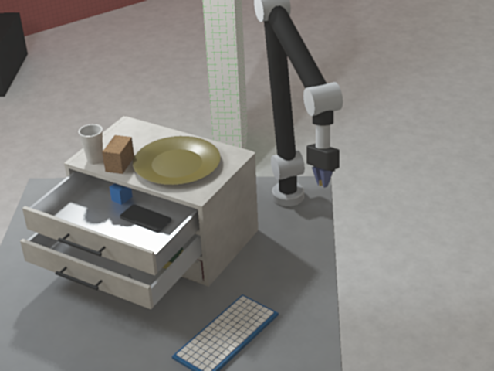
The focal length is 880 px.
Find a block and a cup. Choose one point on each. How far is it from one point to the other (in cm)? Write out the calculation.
Block: pixel (120, 193), depth: about 257.3 cm
Cup: pixel (92, 143), depth: about 255.9 cm
Gap across the image: about 16.7 cm
Depth gap = 257.3 - 255.9 = 1.4 cm
Total distance = sqrt(gap across the image^2 + depth gap^2) = sqrt(16.7^2 + 1.4^2) = 16.8 cm
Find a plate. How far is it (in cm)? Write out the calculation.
Pixel: (176, 160)
Edges: (133, 160), (219, 160)
Size in pixels = 219 - 133 = 86 px
Real size: about 25.5 cm
Depth = focal length * real size / size in pixels = 880 * 25.5 / 86 = 260.9 cm
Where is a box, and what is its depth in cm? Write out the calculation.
Pixel: (118, 154)
Edges: (115, 172), (120, 135)
Size in pixels = sqrt((120 - 115)^2 + (172 - 135)^2) = 37 px
Real size: about 11.3 cm
Depth = focal length * real size / size in pixels = 880 * 11.3 / 37 = 268.8 cm
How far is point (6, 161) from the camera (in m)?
4.704
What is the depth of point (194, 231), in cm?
246.5
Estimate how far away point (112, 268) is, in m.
2.502
